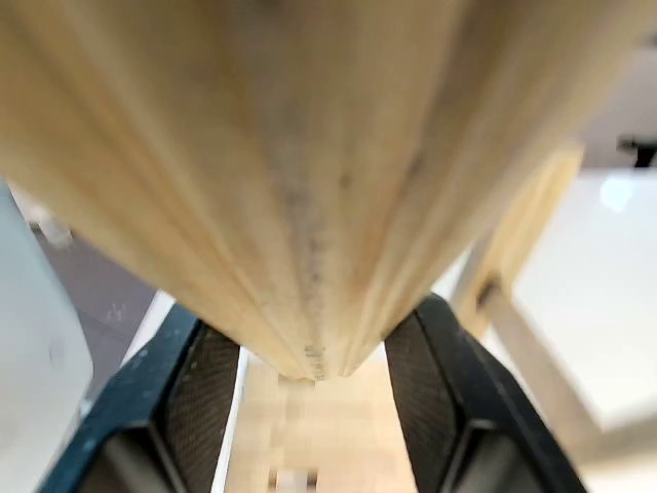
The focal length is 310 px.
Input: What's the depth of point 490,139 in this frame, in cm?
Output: 4.0
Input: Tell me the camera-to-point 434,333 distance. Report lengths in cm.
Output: 6.5
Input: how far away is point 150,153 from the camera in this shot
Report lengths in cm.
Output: 3.9
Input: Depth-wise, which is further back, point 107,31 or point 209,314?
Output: point 209,314
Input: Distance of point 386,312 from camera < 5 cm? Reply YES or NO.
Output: NO
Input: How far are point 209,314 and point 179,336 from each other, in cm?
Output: 0.7
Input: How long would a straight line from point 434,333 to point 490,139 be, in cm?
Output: 4.0
